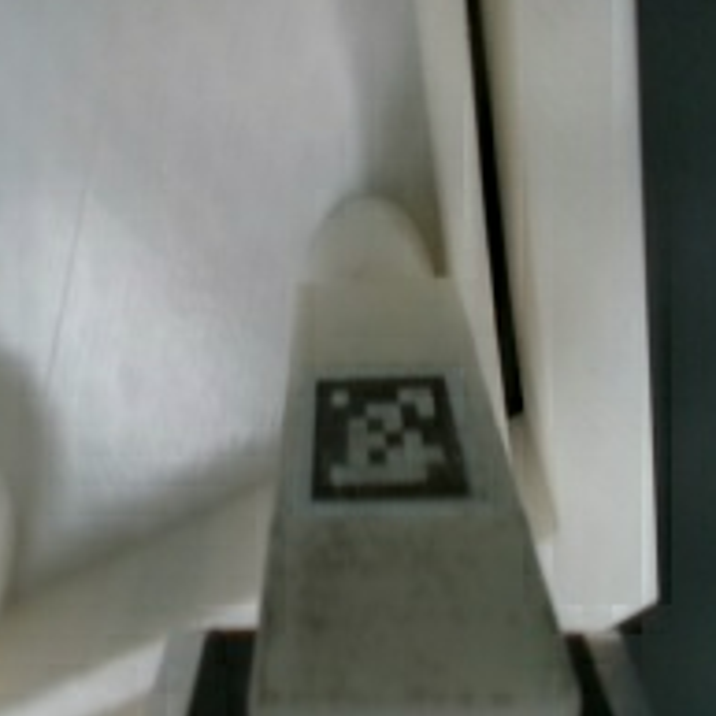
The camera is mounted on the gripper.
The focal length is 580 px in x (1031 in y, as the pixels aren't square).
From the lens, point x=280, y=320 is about 143 mm away.
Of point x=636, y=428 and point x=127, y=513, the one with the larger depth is point x=127, y=513.
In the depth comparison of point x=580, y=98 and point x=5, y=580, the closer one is point x=580, y=98.
